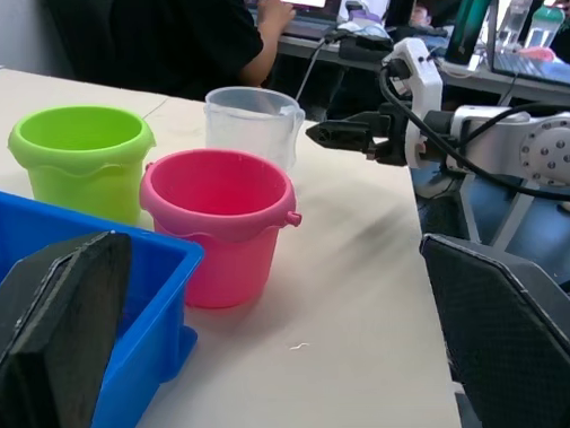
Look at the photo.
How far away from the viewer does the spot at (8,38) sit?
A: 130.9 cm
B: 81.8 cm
B
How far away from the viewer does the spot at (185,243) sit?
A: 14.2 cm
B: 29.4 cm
B
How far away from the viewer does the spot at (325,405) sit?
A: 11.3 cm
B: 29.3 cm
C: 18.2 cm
B
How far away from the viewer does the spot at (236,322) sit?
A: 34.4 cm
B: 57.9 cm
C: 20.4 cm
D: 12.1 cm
A
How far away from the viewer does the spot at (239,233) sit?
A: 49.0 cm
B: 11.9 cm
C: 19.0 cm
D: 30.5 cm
D
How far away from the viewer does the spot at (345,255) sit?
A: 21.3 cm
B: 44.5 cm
B
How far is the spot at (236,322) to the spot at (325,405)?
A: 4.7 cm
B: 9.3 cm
B
